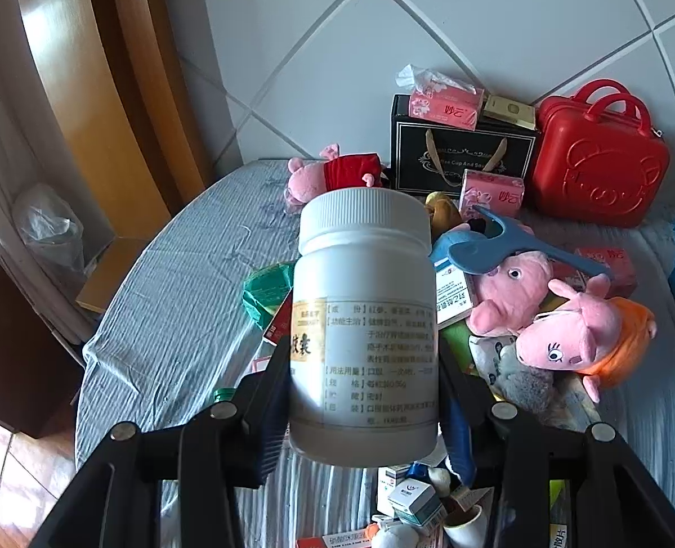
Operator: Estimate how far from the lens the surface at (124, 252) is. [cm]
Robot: around 95.8 centimetres
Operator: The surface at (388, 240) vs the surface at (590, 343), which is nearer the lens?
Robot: the surface at (388, 240)
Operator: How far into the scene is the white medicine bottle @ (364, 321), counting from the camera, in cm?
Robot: around 8.8 centimetres
